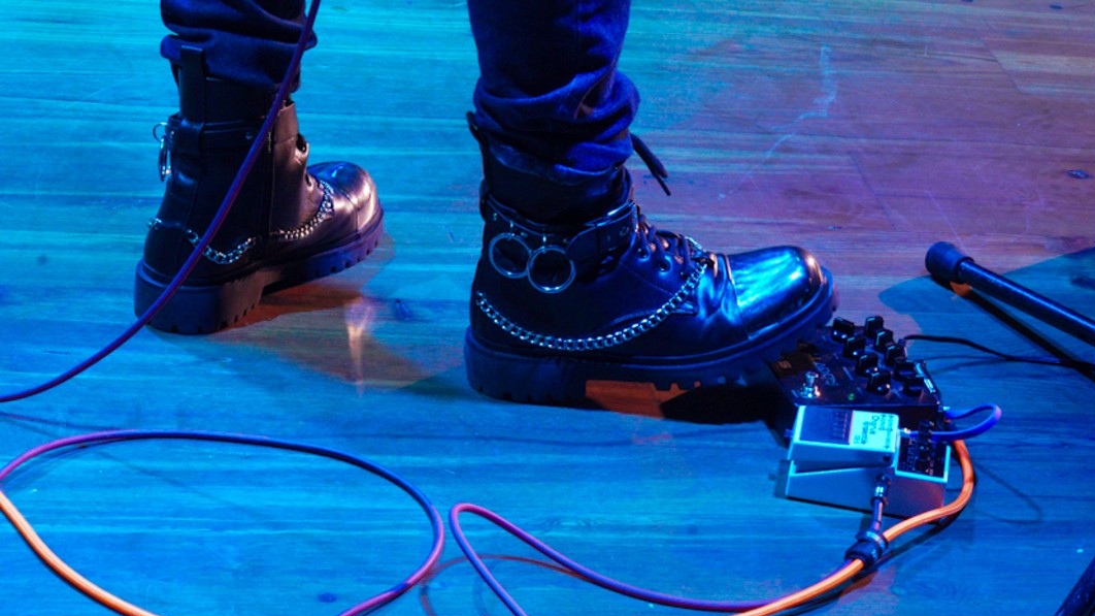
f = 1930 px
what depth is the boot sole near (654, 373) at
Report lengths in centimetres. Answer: 158 centimetres
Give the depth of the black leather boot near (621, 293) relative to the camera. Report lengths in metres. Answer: 1.55 metres
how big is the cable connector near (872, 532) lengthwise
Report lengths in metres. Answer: 0.07 metres
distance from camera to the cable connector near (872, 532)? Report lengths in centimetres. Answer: 139 centimetres
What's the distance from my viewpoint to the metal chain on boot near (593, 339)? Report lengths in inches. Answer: 62 inches
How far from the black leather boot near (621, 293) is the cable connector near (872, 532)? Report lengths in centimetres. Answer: 31 centimetres
